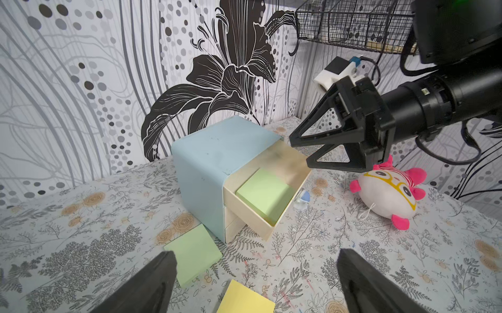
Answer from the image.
### In this wrist-cam shot, is the drawer at <281, 159> on the left or the right side of the fingers? Format: JSON
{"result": "right"}

### Tell the distance of the fingers tips to the soft plush toy. Report lengths in m. Format: JSON
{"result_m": 0.426}

### Along the approach direction, how far must the gripper still advance to reach the drawer at <281, 159> (m)? Format: JSON
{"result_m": 0.257}

